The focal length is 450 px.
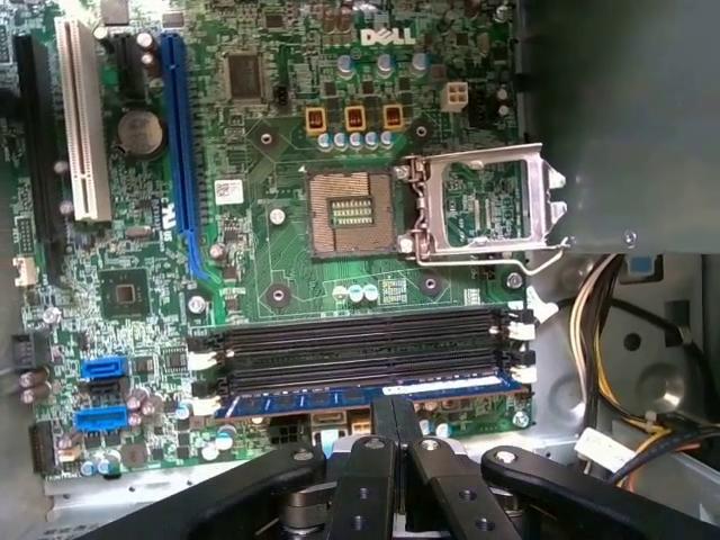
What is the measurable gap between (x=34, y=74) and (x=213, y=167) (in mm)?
85

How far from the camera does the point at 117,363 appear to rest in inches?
8.06

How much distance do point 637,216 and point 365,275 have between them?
0.116 m

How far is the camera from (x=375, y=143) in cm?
20.7

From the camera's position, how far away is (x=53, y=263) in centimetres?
19.5

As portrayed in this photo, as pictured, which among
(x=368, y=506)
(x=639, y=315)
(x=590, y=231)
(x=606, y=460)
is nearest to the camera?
(x=368, y=506)

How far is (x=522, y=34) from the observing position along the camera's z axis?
22.4 cm

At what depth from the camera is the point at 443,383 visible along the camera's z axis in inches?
7.98

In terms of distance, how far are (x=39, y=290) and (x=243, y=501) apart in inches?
6.88

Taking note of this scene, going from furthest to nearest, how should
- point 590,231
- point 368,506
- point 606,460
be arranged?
point 606,460
point 590,231
point 368,506

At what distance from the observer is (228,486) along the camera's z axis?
92 millimetres

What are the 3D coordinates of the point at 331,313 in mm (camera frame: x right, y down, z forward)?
(-14, 19, 217)

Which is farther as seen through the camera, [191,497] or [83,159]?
[83,159]

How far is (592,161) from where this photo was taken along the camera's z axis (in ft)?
0.582

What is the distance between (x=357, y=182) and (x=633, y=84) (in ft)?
0.381

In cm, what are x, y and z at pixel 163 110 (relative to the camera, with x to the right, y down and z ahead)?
(-9.1, -7.6, 20.3)

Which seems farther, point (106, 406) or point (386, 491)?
point (106, 406)

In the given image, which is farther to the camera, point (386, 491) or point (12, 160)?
point (12, 160)

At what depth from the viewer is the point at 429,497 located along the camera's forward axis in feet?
0.305

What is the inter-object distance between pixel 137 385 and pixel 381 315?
0.122 metres

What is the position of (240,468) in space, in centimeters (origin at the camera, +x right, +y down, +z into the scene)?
(-2.7, 4.4, 9.9)

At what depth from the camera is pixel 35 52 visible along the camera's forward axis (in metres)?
0.195

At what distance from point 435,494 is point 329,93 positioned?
18.1 cm
